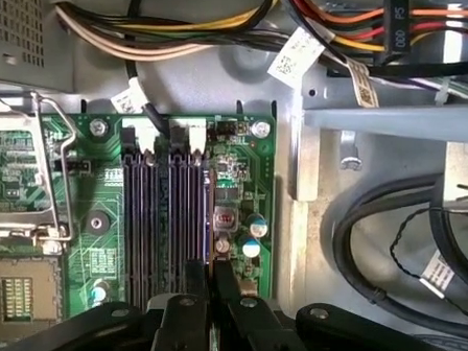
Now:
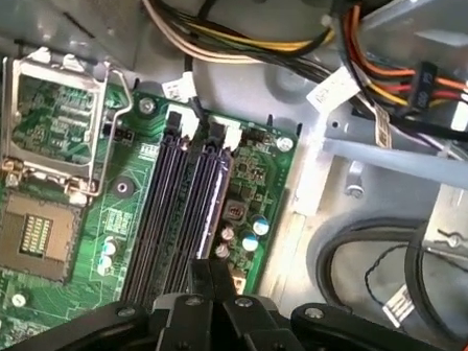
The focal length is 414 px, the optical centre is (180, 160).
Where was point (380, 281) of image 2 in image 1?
[409, 250]
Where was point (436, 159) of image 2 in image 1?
[430, 109]
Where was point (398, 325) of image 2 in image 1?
[442, 295]
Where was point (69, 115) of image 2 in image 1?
[18, 160]
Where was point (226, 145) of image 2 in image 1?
[193, 149]
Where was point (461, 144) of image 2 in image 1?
[460, 78]
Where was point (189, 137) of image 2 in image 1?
[150, 150]
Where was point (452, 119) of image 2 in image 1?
[443, 52]
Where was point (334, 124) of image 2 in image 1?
[311, 93]
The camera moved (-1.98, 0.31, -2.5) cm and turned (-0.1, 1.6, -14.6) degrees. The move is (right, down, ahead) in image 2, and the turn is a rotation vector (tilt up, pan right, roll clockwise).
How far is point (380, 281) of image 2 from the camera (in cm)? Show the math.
Match in image 1: (409, 250)
Lens distortion: small
With the camera's turn undone = (409, 250) rotated by (0.1, -1.6, 14.6) degrees = (365, 301)
Shift in y = 301 − 281 = 20 px
Pixels from centre = 301 − 160 = 141 px
Depth = (focal length × move down − pixels from centre × move ahead) ÷ shift = (414 × 0.31 − 141 × (-2.5)) ÷ 20 = (128.34 − (-352.5)) ÷ 20 = 480.84 ÷ 20 = 24.0 cm
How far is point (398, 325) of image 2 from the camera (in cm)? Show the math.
Match in image 1: (442, 295)
Lens distortion: small
With the camera's turn undone = (442, 295) rotated by (0.1, -1.6, 14.6) degrees = (385, 351)
Shift in y = 351 − 325 = 26 px
Pixels from centre = 351 − 160 = 191 px
Depth = (focal length × move down − pixels from centre × move ahead) ÷ shift = (414 × 0.31 − 191 × (-2.5)) ÷ 26 = (128.34 − (-477.5)) ÷ 26 = 605.84 ÷ 26 = 23.3 cm
